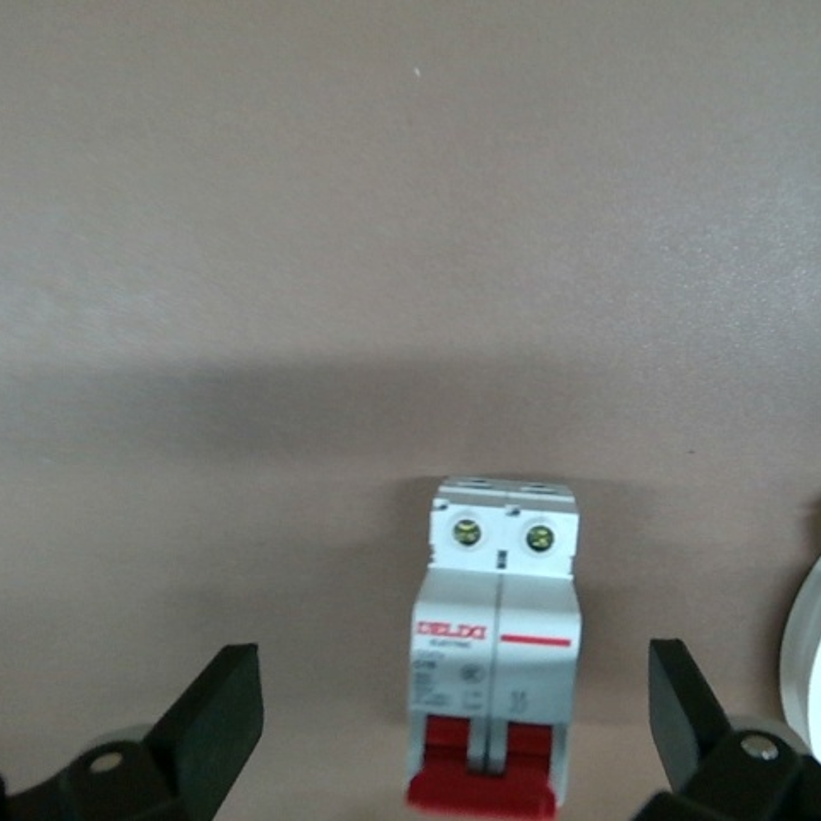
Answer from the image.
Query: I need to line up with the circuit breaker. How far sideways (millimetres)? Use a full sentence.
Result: For the fingers to line up with the circuit breaker, the hand should shift 10 mm to the right.
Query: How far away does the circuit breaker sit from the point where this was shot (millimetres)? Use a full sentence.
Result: The estimated depth of the circuit breaker from the camera is 145 mm.
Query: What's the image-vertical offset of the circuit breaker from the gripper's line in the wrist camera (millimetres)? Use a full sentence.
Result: In the gripper frame, the vertical correction needed to align with the circuit breaker is 15 mm up.
